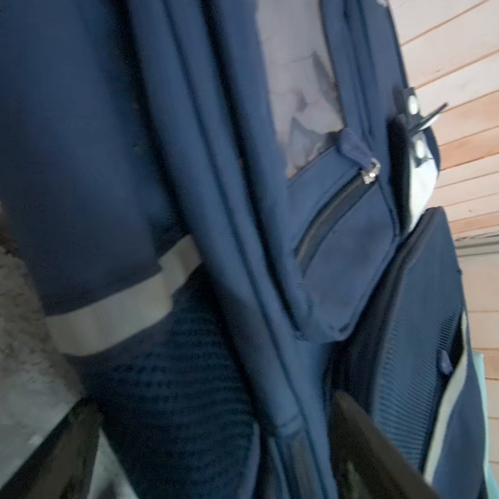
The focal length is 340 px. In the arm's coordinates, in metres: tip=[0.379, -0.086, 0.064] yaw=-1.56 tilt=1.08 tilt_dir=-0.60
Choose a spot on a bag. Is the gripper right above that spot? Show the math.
Bag: pixel (202, 133)
Spot straight below the gripper: (107, 396)
Gap right in the image ≈ -0.023 m (as if seen from straight overhead; perspective puts the point's pixel right of the landing spot)
Gap up in the image ≈ 0.063 m
Image right, in the arm's axes = (cos(yaw), sin(yaw)) = (cos(-1.56), sin(-1.56)) = (0.011, -1.000)
Image up, in the arm's axes = (-sin(yaw), cos(yaw)) = (1.000, 0.011)
Move = gap right · image right + gap up · image up = -0.023 · (0.011, -1.000) + 0.063 · (1.000, 0.011) = (0.063, 0.024) m
New position = tip + move = (0.379, -0.086) + (0.063, 0.024) = (0.442, -0.062) m
Distance to move = √(0.063² + 0.024²) = 0.067 m
Lined up (within 0.02 m)? 0.067 ≥ 0.02, so no
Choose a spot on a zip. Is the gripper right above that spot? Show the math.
Zip: pixel (358, 186)
Spot straight below the gripper: (107, 396)
Gap right in the image ≈ 0.087 m
Gap up in the image ≈ 0.085 m
Image right, in the arm's axes = (cos(yaw), sin(yaw)) = (cos(-1.56), sin(-1.56)) = (0.011, -1.000)
Image up, in the arm's axes = (-sin(yaw), cos(yaw)) = (1.000, 0.011)
Move = gap right · image right + gap up · image up = 0.087 · (0.011, -1.000) + 0.085 · (1.000, 0.011) = (0.086, -0.086) m
New position = tip + move = (0.379, -0.086) + (0.086, -0.086) = (0.465, -0.172) m
Distance to move = √(0.086² + (-0.086)²) = 0.122 m
Lined up (within 0.02 m)? 0.122 ≥ 0.02, so no
